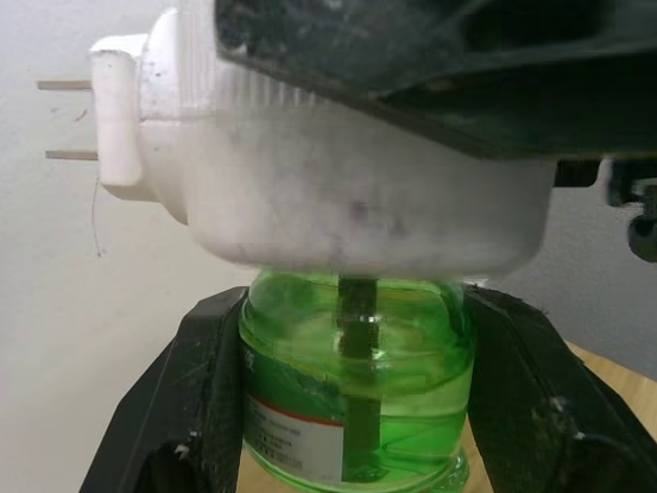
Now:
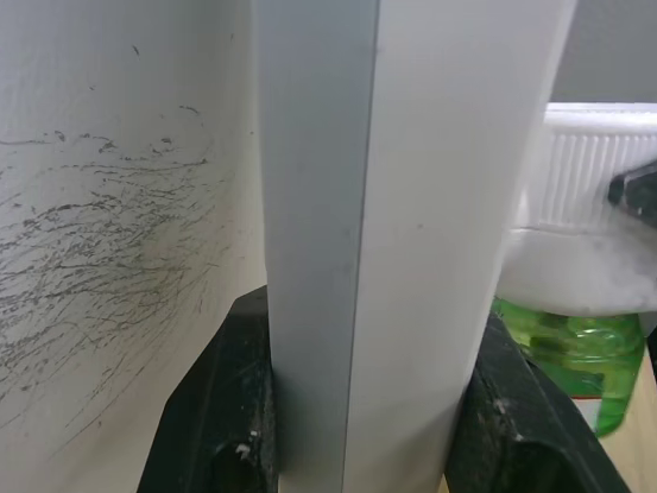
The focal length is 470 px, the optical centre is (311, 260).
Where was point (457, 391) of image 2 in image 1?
moved
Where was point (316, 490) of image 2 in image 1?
out of view
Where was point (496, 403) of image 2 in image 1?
on the gripper
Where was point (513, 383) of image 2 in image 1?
on the gripper
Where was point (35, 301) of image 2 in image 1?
out of view
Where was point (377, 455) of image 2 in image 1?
out of view
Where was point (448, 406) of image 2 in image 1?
moved
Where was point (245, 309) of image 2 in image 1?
on the gripper
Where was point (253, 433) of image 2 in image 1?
on the gripper
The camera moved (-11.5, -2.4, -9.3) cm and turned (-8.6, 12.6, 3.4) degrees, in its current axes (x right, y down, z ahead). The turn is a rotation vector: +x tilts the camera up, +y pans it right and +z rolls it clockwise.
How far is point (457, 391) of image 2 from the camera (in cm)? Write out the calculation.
In image 1: it moved, so can't triangulate
Depth by eye ~ 6.4 cm
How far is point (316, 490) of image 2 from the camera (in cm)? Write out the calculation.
In image 1: out of view, so can't triangulate
Depth by eye ~ 7.3 cm
